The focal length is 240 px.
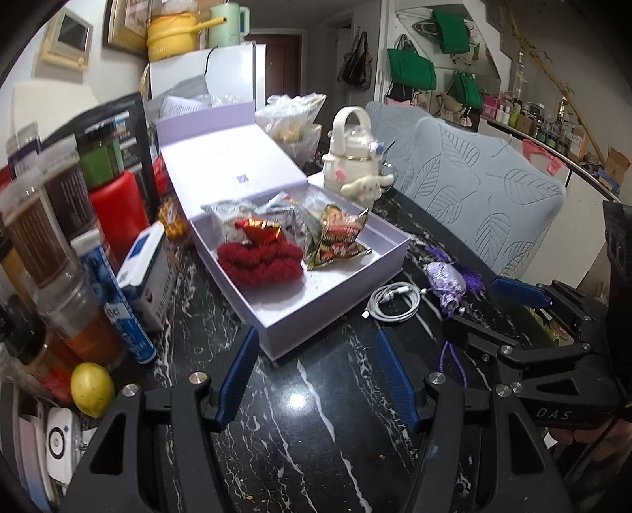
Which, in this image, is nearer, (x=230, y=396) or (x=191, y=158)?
(x=230, y=396)

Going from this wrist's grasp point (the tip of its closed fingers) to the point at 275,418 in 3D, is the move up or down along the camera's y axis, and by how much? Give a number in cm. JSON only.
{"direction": "down", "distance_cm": 10.2}

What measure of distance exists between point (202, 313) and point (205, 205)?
0.148m

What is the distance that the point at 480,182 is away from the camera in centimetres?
45.7

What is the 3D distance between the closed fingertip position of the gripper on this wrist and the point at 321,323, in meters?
0.126

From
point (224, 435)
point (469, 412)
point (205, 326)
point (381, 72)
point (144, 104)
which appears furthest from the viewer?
point (381, 72)

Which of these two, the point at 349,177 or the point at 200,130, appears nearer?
the point at 349,177

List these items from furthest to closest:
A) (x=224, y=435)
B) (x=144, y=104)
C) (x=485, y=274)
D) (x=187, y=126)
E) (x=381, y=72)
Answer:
(x=381, y=72)
(x=144, y=104)
(x=187, y=126)
(x=485, y=274)
(x=224, y=435)

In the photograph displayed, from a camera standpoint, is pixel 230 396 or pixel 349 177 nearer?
pixel 230 396

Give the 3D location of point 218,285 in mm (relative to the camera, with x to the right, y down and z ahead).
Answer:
(-127, 24, 300)

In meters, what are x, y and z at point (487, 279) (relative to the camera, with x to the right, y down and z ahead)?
(0.291, 0.021, 0.333)

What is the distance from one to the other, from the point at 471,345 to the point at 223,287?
25.0 cm

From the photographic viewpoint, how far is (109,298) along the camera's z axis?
0.544 ft

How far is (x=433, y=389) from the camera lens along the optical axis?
67 mm

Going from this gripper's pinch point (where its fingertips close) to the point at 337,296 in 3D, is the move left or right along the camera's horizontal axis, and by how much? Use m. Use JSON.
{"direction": "right", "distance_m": 0.023}

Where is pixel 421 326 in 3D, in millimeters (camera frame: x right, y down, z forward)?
(128, 72, 266)

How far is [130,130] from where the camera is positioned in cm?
26.8

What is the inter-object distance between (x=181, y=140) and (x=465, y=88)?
2472 mm

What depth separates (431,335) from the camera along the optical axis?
0.256 metres

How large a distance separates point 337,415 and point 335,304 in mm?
113

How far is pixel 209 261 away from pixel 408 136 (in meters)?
0.850

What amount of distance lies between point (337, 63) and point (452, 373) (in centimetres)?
323.0

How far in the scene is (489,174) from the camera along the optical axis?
438 mm

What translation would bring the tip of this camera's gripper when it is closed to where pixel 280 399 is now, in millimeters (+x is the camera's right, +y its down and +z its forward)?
(-31, 89, 69)

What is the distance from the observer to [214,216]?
0.306m

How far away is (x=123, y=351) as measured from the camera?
20.1 centimetres

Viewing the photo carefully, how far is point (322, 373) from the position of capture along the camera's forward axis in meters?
0.222
